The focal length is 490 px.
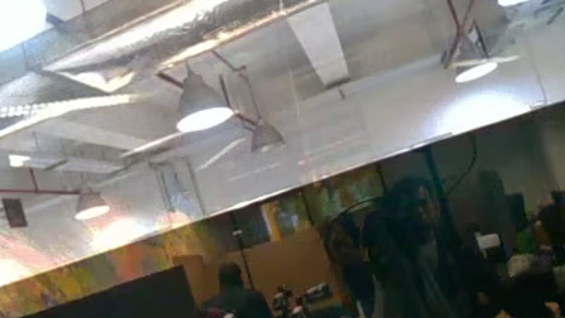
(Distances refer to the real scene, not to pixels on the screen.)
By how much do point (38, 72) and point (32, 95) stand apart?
0.036m

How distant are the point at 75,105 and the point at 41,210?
168 mm

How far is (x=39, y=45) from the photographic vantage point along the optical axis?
2.431 ft

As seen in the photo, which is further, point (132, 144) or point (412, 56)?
point (132, 144)

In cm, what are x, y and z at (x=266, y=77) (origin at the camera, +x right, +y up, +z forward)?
(-2.2, 11.2, 69.2)

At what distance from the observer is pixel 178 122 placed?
0.715 m

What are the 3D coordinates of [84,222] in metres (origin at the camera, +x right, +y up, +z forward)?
(-0.296, -0.096, 0.720)

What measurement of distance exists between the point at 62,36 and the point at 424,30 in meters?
0.517

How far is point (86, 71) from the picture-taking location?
0.736 m

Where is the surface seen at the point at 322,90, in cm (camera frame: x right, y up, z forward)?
(5.4, 9.2, 67.8)

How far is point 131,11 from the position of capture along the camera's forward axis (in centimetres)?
72.0

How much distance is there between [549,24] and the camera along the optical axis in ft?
1.967

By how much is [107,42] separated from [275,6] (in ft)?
0.823

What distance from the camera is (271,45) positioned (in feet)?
2.273

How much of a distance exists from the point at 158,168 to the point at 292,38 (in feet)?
0.869

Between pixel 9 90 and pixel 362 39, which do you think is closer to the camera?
pixel 362 39

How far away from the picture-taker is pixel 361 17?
2.155ft

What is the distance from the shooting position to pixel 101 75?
2.410 ft

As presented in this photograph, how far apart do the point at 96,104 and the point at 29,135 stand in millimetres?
122

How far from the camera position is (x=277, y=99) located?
687mm
